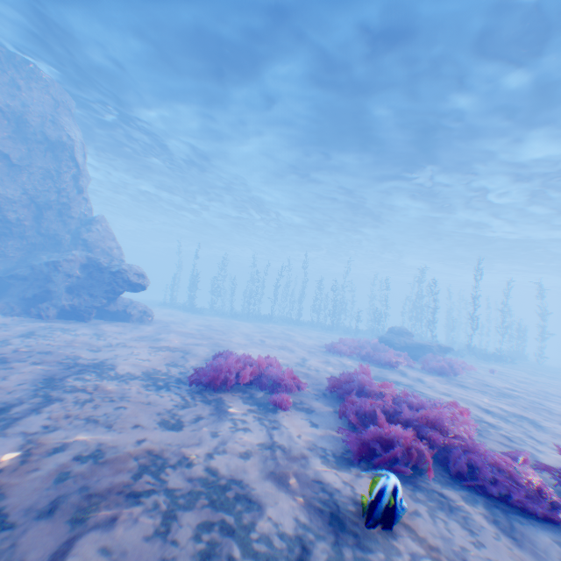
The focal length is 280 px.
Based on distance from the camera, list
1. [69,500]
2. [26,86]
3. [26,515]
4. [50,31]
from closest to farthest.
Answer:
[26,515] < [69,500] < [50,31] < [26,86]

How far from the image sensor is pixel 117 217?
1887 inches

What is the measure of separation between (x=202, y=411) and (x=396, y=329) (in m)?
16.2

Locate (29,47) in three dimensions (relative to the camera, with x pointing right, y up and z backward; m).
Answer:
(-12.32, 11.41, -13.76)

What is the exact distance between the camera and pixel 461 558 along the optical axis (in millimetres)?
2543

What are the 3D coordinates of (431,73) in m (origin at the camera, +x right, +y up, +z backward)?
(6.47, 8.87, -12.00)

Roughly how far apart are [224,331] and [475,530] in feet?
47.7

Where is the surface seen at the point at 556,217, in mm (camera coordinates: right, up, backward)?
(23634, 5373, -24047)

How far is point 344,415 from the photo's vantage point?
5.64 m

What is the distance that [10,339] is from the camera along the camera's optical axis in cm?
790

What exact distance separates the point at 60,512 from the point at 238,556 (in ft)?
5.40

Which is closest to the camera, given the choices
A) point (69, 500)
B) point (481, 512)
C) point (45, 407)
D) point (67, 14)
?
point (69, 500)

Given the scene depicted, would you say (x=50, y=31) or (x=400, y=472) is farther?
(x=50, y=31)

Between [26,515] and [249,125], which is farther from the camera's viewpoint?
[249,125]

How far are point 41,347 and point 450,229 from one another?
3462 centimetres

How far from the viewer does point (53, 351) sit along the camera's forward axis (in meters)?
7.32

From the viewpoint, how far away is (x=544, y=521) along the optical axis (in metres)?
3.25

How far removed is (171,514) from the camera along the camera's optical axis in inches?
102

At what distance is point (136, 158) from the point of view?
2417cm

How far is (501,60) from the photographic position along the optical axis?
36.1ft

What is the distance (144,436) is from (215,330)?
41.2ft

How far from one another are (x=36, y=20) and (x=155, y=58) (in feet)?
16.0

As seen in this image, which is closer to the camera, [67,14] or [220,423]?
[220,423]
